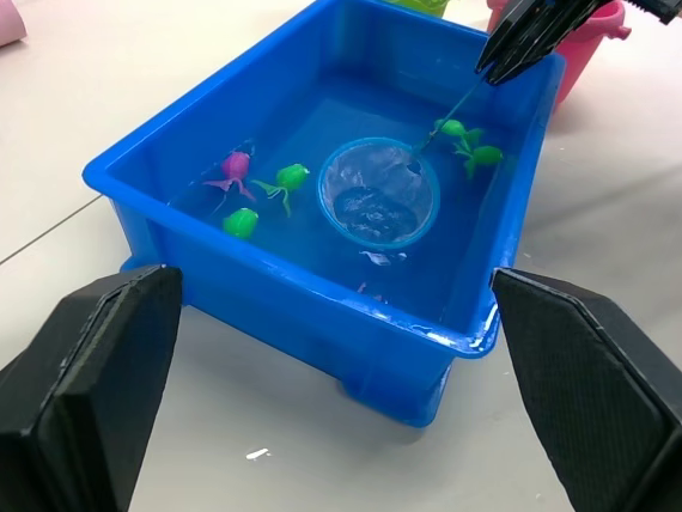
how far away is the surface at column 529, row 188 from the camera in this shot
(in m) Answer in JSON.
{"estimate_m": 0.240}
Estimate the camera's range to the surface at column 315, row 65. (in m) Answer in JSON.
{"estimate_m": 0.375}
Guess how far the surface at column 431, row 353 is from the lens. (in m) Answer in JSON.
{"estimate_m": 0.184}
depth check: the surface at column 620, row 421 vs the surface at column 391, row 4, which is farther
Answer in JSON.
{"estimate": "surface at column 391, row 4"}
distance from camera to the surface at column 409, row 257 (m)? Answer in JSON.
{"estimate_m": 0.281}
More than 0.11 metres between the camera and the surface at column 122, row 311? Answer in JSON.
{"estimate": false}
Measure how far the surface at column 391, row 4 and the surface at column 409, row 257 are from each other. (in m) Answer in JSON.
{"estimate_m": 0.215}
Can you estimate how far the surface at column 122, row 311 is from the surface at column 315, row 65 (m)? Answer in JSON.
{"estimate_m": 0.346}
